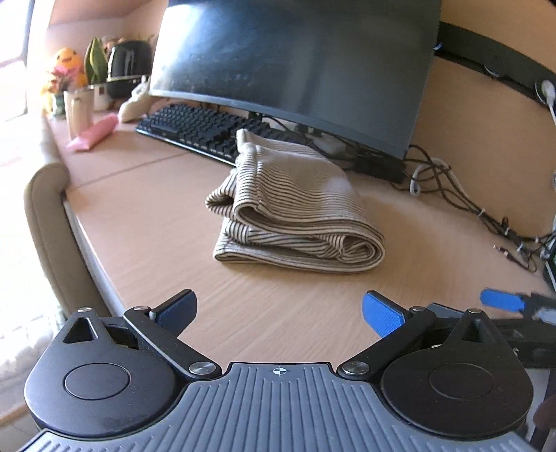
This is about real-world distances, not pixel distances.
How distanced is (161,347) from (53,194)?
41.7 centimetres

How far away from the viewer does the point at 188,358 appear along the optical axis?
0.065 meters

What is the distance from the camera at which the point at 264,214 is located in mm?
222

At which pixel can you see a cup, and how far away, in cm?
(79, 110), 45.6 cm

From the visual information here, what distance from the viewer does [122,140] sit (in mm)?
520

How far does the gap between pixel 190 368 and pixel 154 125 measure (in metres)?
0.612

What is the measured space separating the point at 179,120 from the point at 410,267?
1.788 ft

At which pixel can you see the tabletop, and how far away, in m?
(146, 223), 0.286 m

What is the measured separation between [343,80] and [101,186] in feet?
1.349

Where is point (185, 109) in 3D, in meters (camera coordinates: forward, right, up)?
(0.572, -0.224, 0.294)

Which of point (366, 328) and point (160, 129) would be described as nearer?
point (366, 328)

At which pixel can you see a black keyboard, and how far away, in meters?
(205, 130), 0.491 meters

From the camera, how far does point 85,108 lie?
47.2 cm

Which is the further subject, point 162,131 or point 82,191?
point 162,131

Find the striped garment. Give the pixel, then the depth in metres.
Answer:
(295, 205), 0.238 metres

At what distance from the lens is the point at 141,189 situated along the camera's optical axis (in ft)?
1.147

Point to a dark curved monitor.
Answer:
[299,59]

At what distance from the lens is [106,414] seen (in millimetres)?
38

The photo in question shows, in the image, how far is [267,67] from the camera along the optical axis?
1.344ft

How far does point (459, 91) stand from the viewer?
1.229ft

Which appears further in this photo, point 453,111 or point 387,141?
point 453,111

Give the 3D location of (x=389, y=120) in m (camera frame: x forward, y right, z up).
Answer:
(0.328, 0.161, 0.155)
